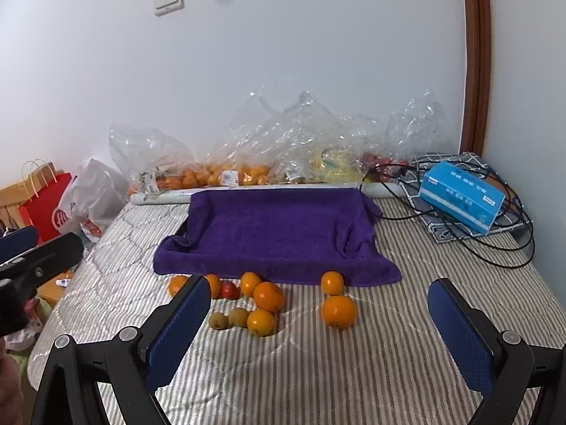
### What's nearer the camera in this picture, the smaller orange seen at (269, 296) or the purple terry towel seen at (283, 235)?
smaller orange

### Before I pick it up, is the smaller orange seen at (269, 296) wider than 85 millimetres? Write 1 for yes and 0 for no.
0

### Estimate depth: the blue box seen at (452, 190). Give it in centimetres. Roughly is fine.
44

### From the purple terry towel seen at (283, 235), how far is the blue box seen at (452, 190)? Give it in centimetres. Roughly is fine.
31

